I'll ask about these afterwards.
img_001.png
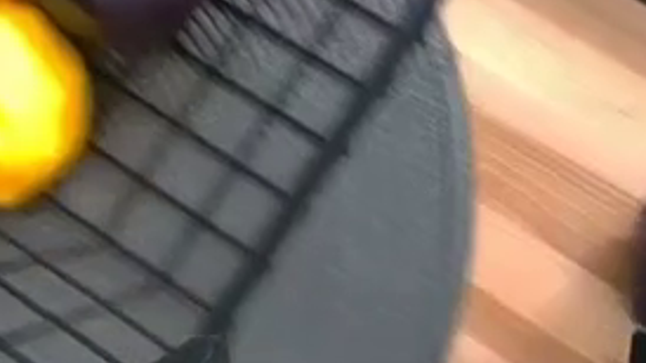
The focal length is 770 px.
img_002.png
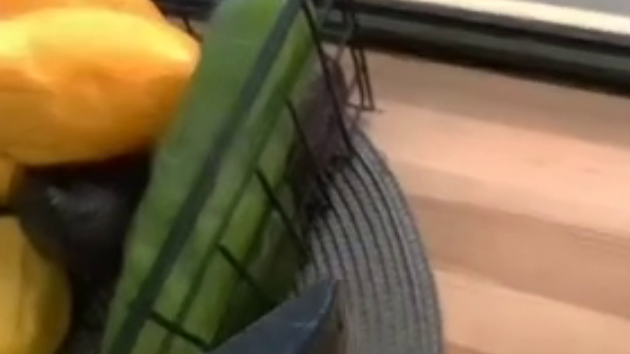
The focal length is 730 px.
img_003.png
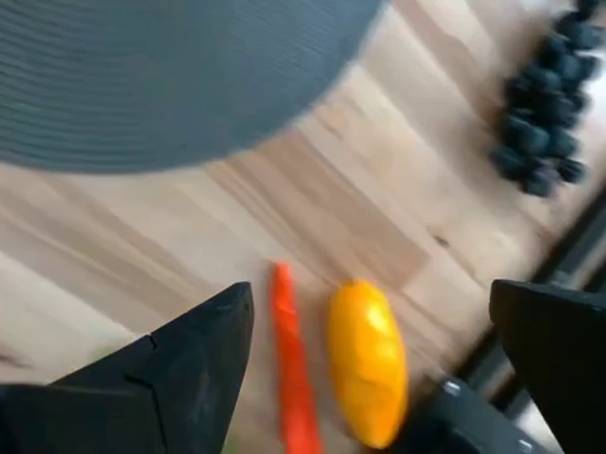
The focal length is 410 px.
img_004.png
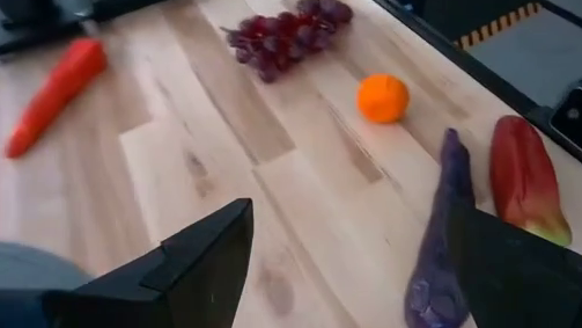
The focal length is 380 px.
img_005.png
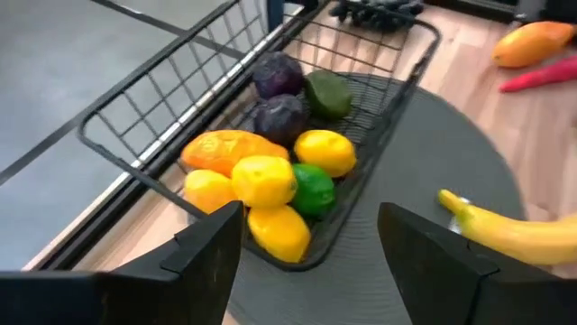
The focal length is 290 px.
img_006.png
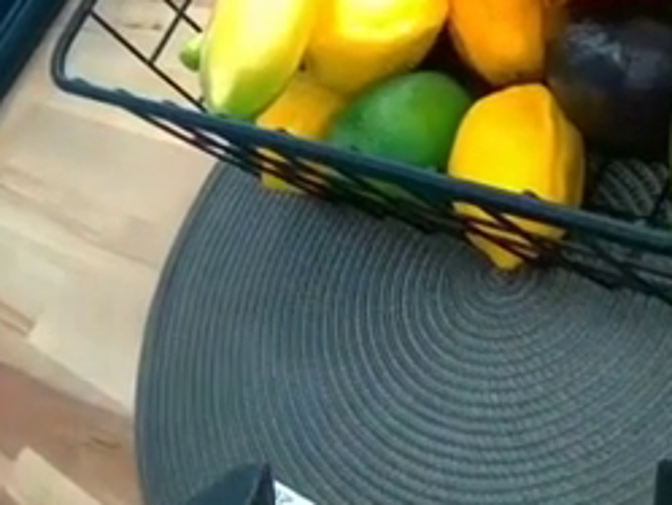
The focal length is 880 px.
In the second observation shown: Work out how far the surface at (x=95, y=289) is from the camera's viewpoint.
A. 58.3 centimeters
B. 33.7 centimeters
B. 33.7 centimeters
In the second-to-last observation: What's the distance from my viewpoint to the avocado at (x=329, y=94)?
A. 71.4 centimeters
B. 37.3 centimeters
B. 37.3 centimeters
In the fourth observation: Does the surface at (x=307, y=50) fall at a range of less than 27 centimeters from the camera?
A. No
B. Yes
A. No
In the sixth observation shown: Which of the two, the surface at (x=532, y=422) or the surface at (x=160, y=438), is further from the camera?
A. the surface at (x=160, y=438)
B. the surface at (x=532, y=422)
A. the surface at (x=160, y=438)
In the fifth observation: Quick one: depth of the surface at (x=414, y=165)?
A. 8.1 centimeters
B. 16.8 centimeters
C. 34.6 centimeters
C. 34.6 centimeters
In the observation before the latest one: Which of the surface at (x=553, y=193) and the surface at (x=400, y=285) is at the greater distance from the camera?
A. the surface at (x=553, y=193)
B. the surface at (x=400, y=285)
A. the surface at (x=553, y=193)
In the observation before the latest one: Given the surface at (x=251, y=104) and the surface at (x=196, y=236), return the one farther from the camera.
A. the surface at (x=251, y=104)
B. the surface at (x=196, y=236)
A. the surface at (x=251, y=104)
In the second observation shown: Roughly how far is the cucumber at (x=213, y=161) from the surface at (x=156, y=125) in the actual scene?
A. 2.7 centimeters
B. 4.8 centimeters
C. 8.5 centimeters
C. 8.5 centimeters
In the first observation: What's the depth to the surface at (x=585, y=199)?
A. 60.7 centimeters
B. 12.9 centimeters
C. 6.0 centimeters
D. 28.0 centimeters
D. 28.0 centimeters
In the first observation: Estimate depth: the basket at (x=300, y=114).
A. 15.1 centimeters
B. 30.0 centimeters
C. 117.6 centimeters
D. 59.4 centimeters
B. 30.0 centimeters
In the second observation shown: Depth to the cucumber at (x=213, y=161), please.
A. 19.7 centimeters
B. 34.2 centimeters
A. 19.7 centimeters
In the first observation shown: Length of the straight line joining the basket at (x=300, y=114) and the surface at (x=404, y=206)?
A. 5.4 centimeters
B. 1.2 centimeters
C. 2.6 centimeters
A. 5.4 centimeters
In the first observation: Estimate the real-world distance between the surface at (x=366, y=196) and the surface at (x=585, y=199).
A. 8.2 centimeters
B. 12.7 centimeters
A. 8.2 centimeters
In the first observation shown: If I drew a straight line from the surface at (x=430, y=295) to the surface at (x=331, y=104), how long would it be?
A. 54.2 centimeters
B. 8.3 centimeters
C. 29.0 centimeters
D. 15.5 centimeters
B. 8.3 centimeters
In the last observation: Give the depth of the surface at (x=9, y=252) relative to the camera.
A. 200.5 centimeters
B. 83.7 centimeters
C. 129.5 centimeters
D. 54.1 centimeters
D. 54.1 centimeters
